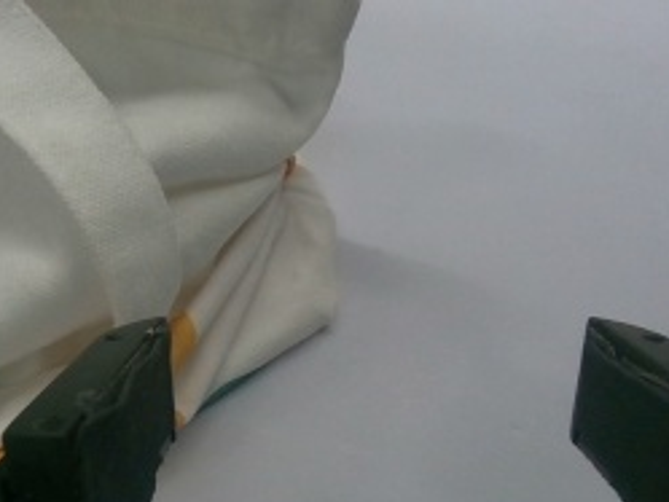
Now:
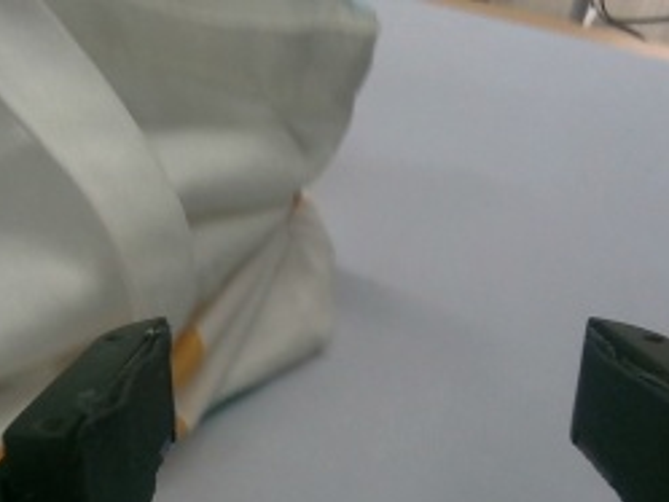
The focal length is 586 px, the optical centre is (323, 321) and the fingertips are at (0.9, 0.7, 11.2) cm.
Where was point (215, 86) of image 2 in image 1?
[189, 45]
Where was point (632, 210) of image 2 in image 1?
[658, 163]
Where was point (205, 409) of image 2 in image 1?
[203, 399]
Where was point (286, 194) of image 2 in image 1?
[276, 159]
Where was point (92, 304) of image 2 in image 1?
[66, 295]
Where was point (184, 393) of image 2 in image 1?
[181, 385]
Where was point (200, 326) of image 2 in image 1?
[191, 310]
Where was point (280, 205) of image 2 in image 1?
[271, 171]
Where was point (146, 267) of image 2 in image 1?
[121, 250]
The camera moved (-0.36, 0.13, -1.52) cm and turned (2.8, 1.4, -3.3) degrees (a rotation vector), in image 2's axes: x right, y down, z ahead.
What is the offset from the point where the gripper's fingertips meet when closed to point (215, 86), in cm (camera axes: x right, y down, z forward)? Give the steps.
In image 1: (189, 45)
Lens distortion: small
With the camera's turn undone = (189, 45) rotated by (-2.8, -1.4, 3.3) degrees = (192, 70)
Parallax in x = 192 - 215 = -23 px
Pixels from centre = 192 - 323 = -131 px
Depth = (focal length × move right - pixels from centre × move ahead) / parallax = (586 × (-0.36) - (-131) × (-1.52)) / (-23) = (-210.96 - 199.12) / (-23) = -410.08 / (-23) = 17.8 cm
Right of the camera = (x - centre x) × depth / focal length = (215 - 323) × 17.8 / 586 = -3.3 cm
Down from the camera = (y - centre y) × depth / focal length = (86 - 321) × 17.8 / 586 = -7.1 cm
From the fingertips = (right, down, depth) - fingertips = (-3.3, -7.1, 17.8) - (0.9, 0.7, 11.2) = (-4.2, -7.8, 6.6) cm
If I closed now, would that point be between the fingertips? no
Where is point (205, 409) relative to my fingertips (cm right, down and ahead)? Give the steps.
In image 1: (203, 399)
Lens distortion: small
With the camera's turn undone = (203, 399) rotated by (-2.8, -1.4, 3.3) degrees = (182, 421)
Parallax in x = 182 - 205 = -23 px
Pixels from centre = 182 - 323 = -141 px
Depth = (focal length × move right - pixels from centre × move ahead) / parallax = (586 × (-0.36) - (-141) × (-1.52)) / (-23) = (-210.96 - 214.32) / (-23) = -425.28 / (-23) = 18.5 cm
Right of the camera = (x - centre x) × depth / focal length = (205 - 323) × 18.5 / 586 = -3.7 cm
Down from the camera = (y - centre y) × depth / focal length = (409 - 321) × 18.5 / 586 = 2.8 cm
From the fingertips = (right, down, depth) - fingertips = (-3.7, 2.8, 18.5) - (0.9, 0.7, 11.2) = (-4.6, 2.1, 7.3) cm
If I closed now, would that point be between the fingertips? no
